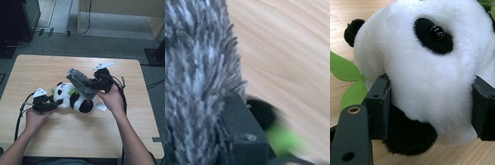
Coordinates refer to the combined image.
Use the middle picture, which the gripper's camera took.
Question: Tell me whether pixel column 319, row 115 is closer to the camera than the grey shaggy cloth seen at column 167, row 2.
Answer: Nope

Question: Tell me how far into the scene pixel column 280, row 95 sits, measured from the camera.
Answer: Approx. 31.1 cm

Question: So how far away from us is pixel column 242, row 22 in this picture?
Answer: Approx. 35.2 cm

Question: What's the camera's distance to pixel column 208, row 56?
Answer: Approx. 9.1 cm

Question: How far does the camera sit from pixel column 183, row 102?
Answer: Approx. 8.5 cm

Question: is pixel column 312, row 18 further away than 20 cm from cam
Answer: Yep

